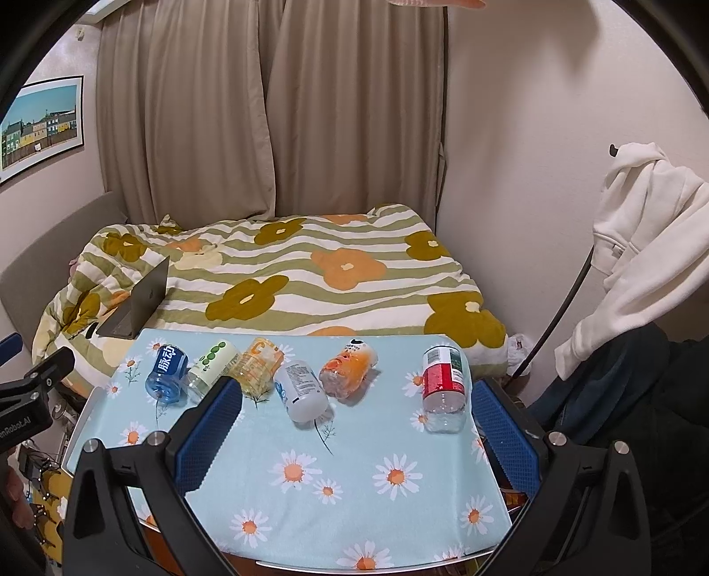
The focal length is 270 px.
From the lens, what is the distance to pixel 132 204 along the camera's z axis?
1.284 meters

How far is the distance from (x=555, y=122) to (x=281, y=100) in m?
1.288

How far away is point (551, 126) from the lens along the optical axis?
0.549 metres

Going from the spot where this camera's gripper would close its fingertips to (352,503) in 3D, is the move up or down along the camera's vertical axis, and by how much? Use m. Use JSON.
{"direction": "down", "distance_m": 0.217}

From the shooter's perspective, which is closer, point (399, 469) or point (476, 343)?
point (399, 469)

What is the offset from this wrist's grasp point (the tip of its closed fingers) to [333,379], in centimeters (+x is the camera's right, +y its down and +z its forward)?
(-3.3, 7.5, 25.1)

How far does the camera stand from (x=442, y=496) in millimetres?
276

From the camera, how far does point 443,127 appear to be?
1.284m

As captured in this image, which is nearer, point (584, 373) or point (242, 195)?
point (584, 373)

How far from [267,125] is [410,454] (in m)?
1.556

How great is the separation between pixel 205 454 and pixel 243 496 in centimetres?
29.5

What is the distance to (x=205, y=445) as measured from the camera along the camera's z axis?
75 millimetres

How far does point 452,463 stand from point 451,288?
2.094 ft

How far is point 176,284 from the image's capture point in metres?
0.971

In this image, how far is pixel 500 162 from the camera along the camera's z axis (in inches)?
34.58

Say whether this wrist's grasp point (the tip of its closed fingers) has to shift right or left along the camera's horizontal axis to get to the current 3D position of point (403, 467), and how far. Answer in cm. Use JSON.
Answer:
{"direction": "right", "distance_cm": 6.3}

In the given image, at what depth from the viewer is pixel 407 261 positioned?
3.576ft

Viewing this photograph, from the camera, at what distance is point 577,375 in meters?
0.289

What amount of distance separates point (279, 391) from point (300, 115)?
4.815 feet

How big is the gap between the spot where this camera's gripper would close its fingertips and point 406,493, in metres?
0.269

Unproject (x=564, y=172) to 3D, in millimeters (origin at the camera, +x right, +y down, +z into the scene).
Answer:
(623, -389, 564)

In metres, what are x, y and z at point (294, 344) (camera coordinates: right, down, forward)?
(-0.115, 0.079, 0.495)

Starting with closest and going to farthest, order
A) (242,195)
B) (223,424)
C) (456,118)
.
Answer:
(223,424)
(456,118)
(242,195)

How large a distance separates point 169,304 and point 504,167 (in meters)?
1.419

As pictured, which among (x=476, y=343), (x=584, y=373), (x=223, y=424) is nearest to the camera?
(x=223, y=424)

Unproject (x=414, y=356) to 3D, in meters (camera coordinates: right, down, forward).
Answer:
(0.108, 0.098, 0.481)

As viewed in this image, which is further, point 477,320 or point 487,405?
point 477,320
